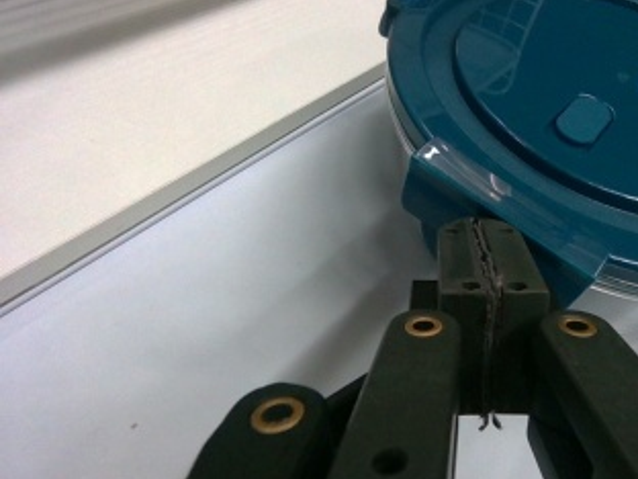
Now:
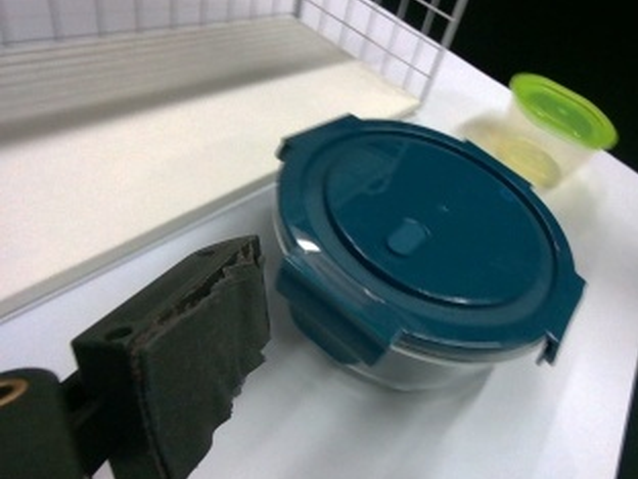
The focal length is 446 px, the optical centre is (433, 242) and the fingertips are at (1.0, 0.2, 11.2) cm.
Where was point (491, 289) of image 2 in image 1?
out of view
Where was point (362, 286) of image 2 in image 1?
[533, 193]
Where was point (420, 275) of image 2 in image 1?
[613, 172]
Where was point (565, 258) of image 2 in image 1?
out of view
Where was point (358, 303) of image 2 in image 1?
[534, 218]
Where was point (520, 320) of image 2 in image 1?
out of view
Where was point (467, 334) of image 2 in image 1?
out of view
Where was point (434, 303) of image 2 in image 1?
out of view
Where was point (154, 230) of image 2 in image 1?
[246, 143]
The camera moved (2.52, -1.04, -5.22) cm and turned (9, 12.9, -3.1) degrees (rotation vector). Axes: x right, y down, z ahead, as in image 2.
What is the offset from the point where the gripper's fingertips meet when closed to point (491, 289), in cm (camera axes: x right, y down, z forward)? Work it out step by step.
In image 1: out of view, so can't triangulate
Depth: about 18.6 cm
Right of the camera = (x - centre x) * depth / focal length = (491 - 433) * 18.6 / 446 = 2.4 cm
Down from the camera = (y - centre y) * depth / focal length = (289 - 242) * 18.6 / 446 = 2.0 cm
Offset = (right, down, depth) - fingertips = (2.4, 2.0, 18.6) - (1.0, 0.2, 11.2) = (1.4, 1.8, 7.4) cm
Would closing now pinch that exact spot? no
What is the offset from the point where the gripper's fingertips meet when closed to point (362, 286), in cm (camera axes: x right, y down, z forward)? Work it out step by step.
In image 1: (533, 193)
Lens distortion: small
Without the rotation = (533, 193) rotated by (-9, -12.9, 3.1) degrees = (431, 267)
Shift in x = 431 - 362 = 69 px
Pixels from centre = 431 - 433 = -2 px
Depth = (focal length * move right - pixels from centre * move ahead) / shift = (446 * 2.52 - (-2) * (-5.22)) / 69 = (1123.92 - 10.44) / 69 = 1113.48 / 69 = 16.1 cm
Right of the camera = (x - centre x) * depth / focal length = (362 - 433) * 16.1 / 446 = -2.6 cm
Down from the camera = (y - centre y) * depth / focal length = (286 - 242) * 16.1 / 446 = 1.6 cm
Offset = (right, down, depth) - fingertips = (-2.6, 1.6, 16.1) - (1.0, 0.2, 11.2) = (-3.6, 1.4, 4.9) cm
Would closing now pinch that exact spot? no
